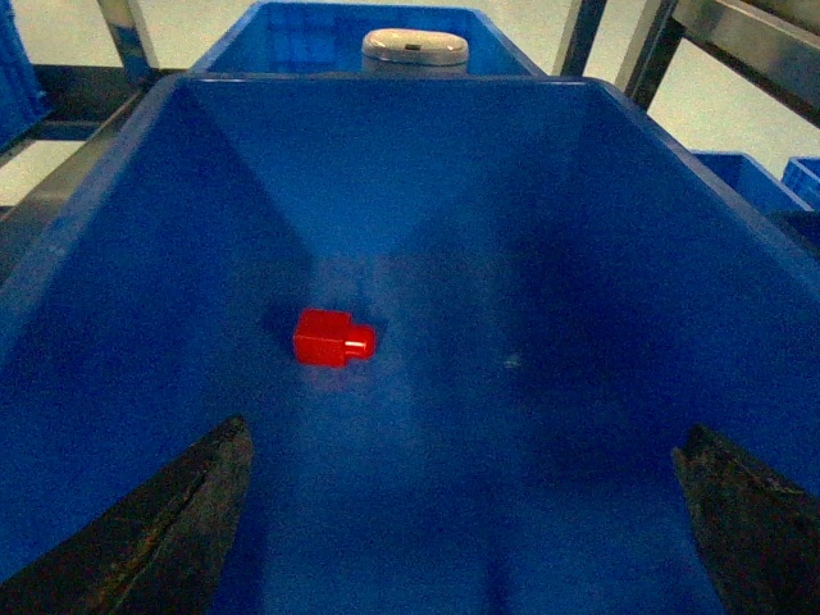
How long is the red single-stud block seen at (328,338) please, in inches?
2.4 in
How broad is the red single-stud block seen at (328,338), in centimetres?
4.3 cm
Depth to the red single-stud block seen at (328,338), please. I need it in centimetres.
38.4 cm
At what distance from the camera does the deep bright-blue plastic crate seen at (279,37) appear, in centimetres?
76.1 cm
